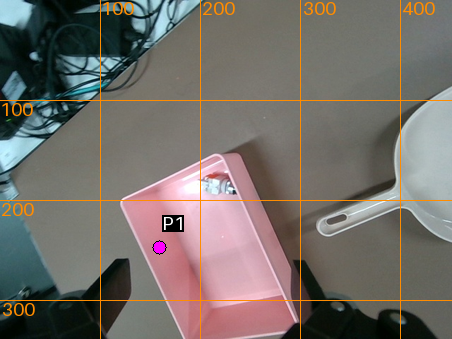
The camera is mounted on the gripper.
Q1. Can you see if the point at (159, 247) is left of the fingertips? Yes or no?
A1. yes

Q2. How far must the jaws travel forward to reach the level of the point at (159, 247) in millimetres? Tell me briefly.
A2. The point at (159, 247) is 387 millimeters ahead.

